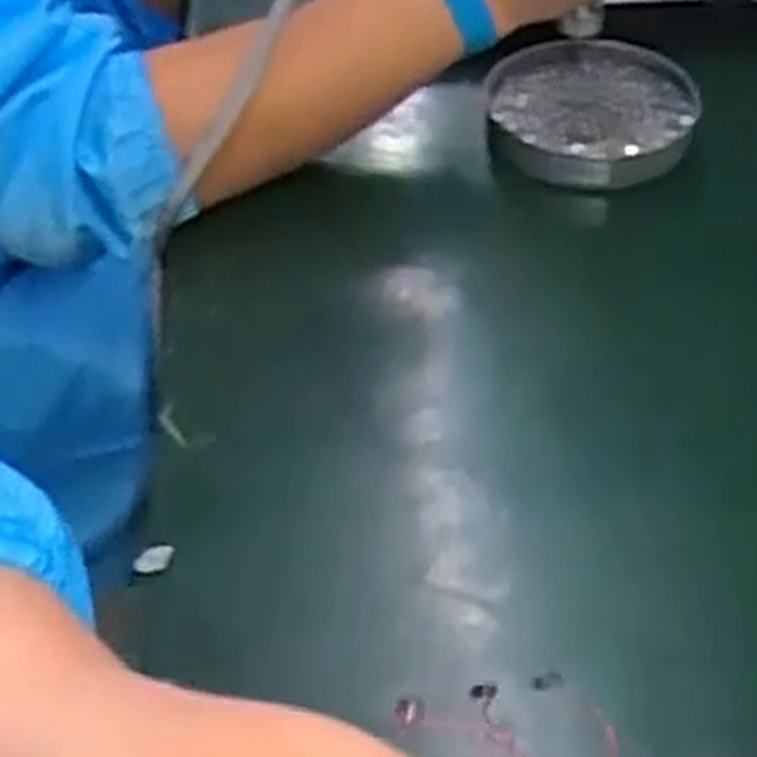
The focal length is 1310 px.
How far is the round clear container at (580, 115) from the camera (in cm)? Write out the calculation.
Endpoints: (484, 112), (701, 112)
True size ≈ 11.9 cm
Apparent size = 701 − 484 = 217 px
Depth = focal length × true size / apparent size = 1310 × 11.9 / 217 = 71.8 cm
